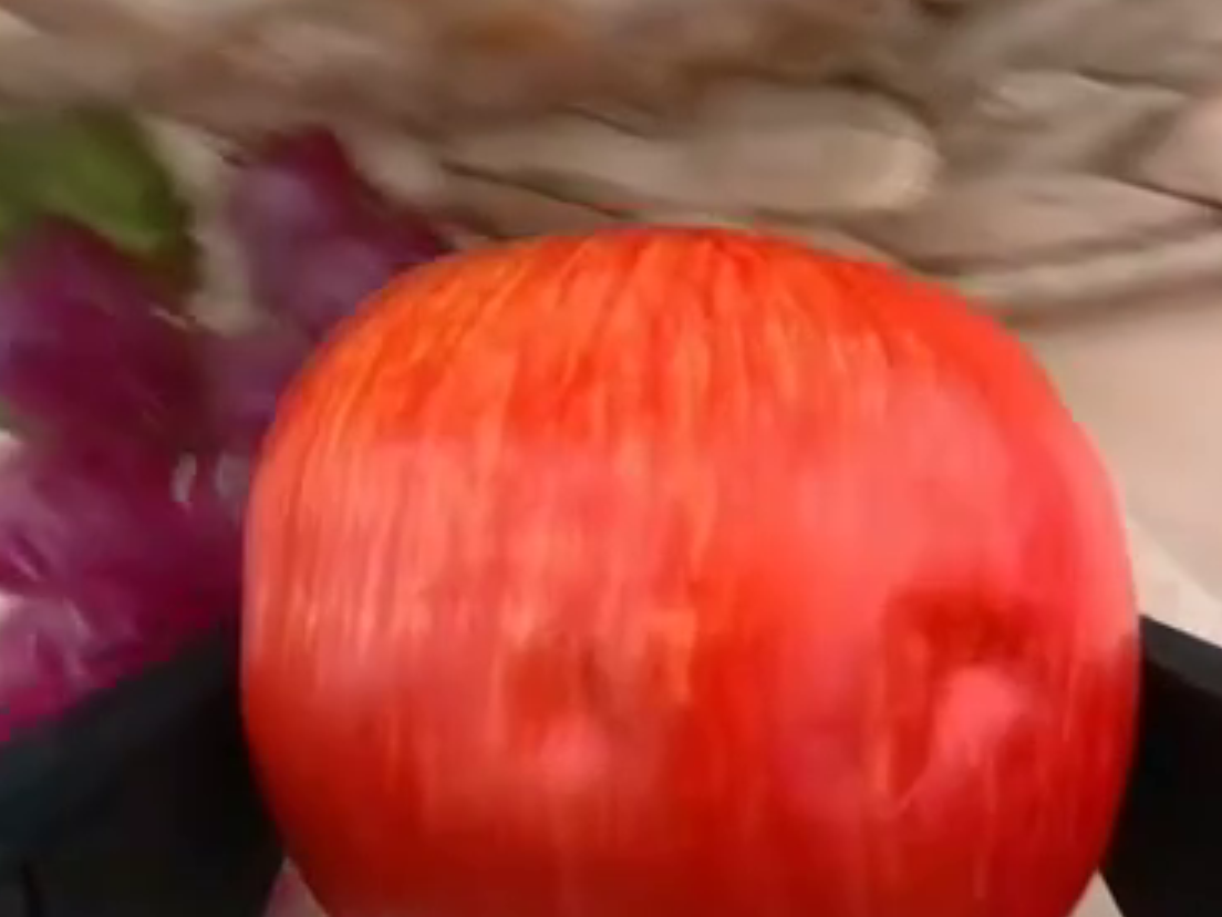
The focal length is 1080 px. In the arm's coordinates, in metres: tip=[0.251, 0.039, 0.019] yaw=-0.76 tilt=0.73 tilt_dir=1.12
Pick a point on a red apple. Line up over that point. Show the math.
Red apple: pixel (695, 599)
Going straight down, the gripper lands at: (690, 624)
Error right in the picture: about 0.008 m
Error up in the picture: about -0.007 m, after correcting for the viewing angle (in raw pixels, the point is above the landing spot)
Picture right, in the arm's axes = (cos(yaw), sin(yaw)) = (cos(-0.76), sin(-0.76)) = (0.725, -0.689)
Picture up, in the arm's axes = (-sin(yaw), cos(yaw)) = (0.689, 0.725)
Move = error right * picture right + error up * picture up = 0.008 * (0.725, -0.689) + (-0.007) * (0.689, 0.725) = (0.001, -0.011) m
New position = tip + move = (0.251, 0.039) + (0.001, -0.011) = (0.252, 0.028) m
Distance to move = sqrt(0.001^2 + (-0.011)^2) = 0.011 m
Lined up to begin with (within 0.02 m)? 0.011 < 0.02, so yes
